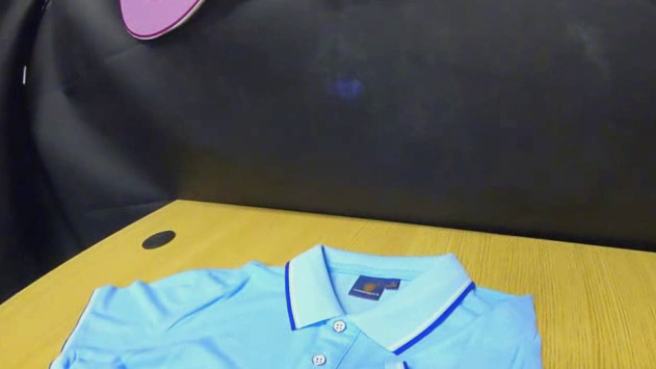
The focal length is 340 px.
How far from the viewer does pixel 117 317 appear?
10.78 inches

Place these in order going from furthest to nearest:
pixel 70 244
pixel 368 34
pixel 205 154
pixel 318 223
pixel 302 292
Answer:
pixel 70 244 → pixel 205 154 → pixel 318 223 → pixel 368 34 → pixel 302 292

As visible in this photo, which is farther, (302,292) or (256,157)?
(256,157)

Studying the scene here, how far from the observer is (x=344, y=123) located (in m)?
0.380

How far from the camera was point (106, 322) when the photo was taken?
0.867 feet

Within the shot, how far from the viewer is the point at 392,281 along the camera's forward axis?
28.6cm

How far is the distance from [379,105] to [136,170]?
508 millimetres

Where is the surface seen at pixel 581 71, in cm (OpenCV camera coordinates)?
(23.8, -14.1, 23.5)

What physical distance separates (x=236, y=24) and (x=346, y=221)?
335 millimetres

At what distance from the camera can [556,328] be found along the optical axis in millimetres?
188

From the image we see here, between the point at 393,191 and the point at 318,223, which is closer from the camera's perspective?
the point at 393,191

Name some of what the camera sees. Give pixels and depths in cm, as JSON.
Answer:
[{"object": "wooden table", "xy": [622, 321], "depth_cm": 16.9}, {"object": "light blue polo shirt", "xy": [330, 362], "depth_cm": 20.0}]

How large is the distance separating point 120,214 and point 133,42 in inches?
16.56

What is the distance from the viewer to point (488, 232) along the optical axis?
1.168ft

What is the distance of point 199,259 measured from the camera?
1.260ft

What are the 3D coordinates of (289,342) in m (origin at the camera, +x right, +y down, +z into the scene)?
(-0.032, 0.135, 0.225)

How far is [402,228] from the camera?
1.314ft

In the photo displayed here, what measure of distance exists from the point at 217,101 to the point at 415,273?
1.184 feet
